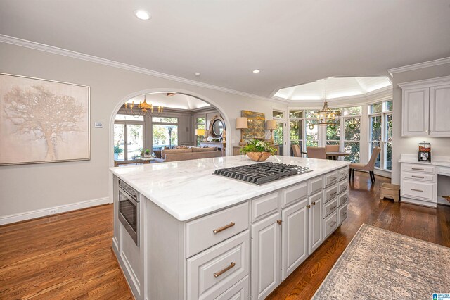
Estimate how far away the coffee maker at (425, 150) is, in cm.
371.5
